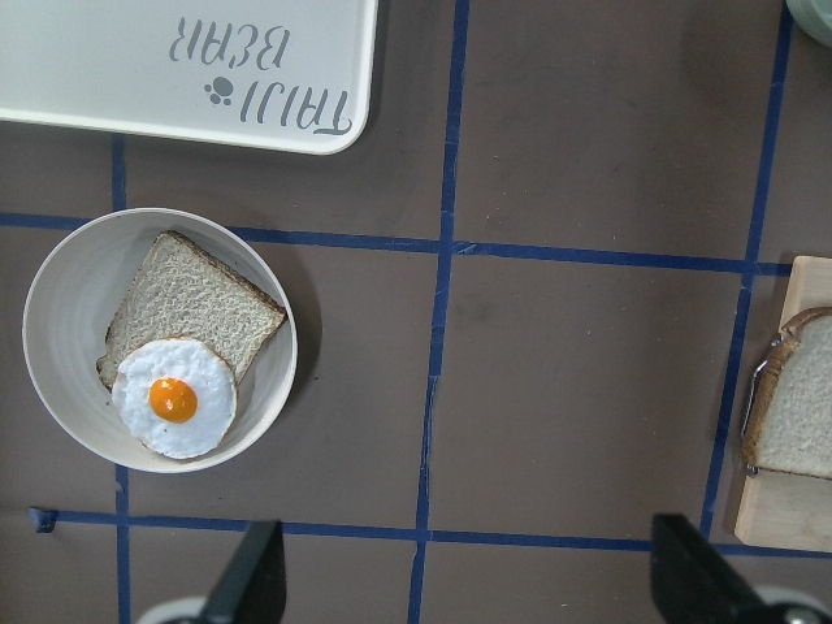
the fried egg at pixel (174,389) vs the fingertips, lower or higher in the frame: Higher.
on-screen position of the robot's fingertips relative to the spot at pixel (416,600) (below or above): Above.
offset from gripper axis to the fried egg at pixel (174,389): 7.5 inches to the left and 1.2 inches down.
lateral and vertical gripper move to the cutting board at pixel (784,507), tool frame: 11.1 inches to the right and 5.4 inches down.
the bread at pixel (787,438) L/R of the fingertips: Right.
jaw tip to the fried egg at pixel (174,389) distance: 13.4 inches.
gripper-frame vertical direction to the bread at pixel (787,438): Down.
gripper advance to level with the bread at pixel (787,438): 11.7 inches.
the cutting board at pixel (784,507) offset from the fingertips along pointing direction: 12.4 inches.
